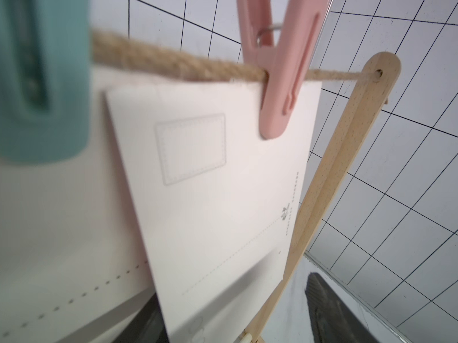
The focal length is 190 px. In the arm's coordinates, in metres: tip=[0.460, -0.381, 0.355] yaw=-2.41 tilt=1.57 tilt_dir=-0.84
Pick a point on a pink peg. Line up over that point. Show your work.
Pink peg: at (280, 89)
Going straight down, the gripper lands at: (239, 280)
Gap right in the picture ≈ -0.009 m (as if seen from straight overhead; perspective puts the point's pixel right of the landing spot)
Gap up in the picture ≈ 0.005 m
Picture right, in the arm's axes = (cos(yaw), sin(yaw)) = (cos(-2.41), sin(-2.41)) = (-0.744, -0.668)
Picture up, in the arm's axes = (-sin(yaw), cos(yaw)) = (0.668, -0.744)
Move = gap right * picture right + gap up * picture up = -0.009 * (-0.744, -0.668) + 0.005 * (0.668, -0.744) = (0.010, 0.002) m
Target = tip + move = (0.460, -0.381) + (0.010, 0.002) = (0.470, -0.379) m
Distance to move = sqrt(0.010^2 + 0.002^2) = 0.010 m
Lined up already (within 0.02 m)? 0.010 < 0.02, so yes
